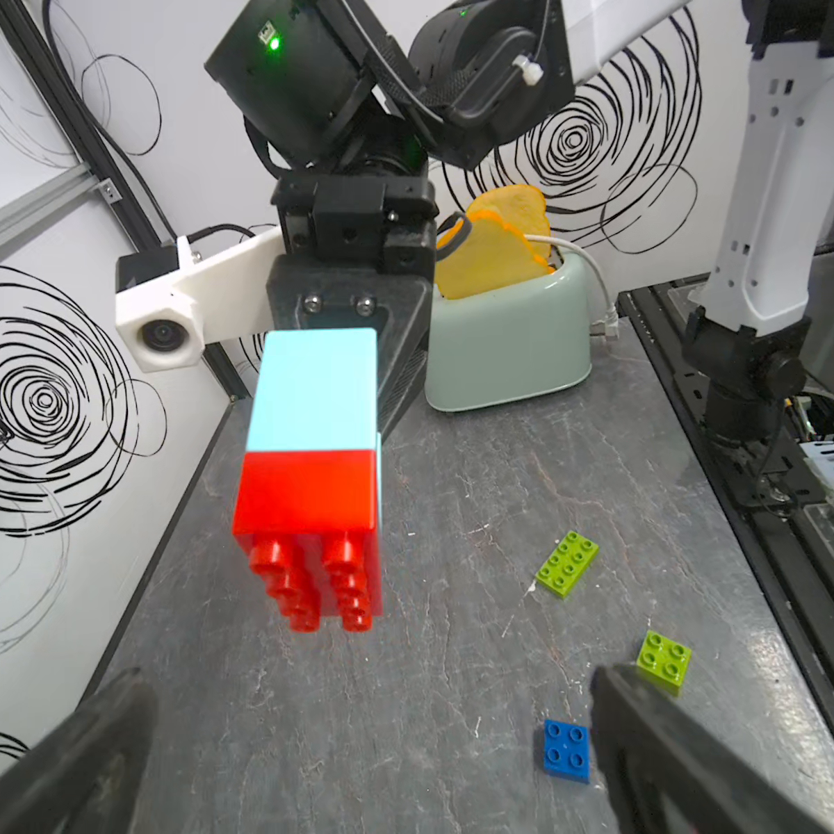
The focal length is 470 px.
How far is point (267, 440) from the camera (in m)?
0.111
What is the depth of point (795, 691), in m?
0.350
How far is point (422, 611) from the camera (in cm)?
49.5
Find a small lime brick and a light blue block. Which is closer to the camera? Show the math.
Small lime brick: pixel (563, 568), depth ≈ 46.4 cm
Light blue block: pixel (313, 412), depth ≈ 11.4 cm
Depths: 11.4 < 46.4
Closer: light blue block
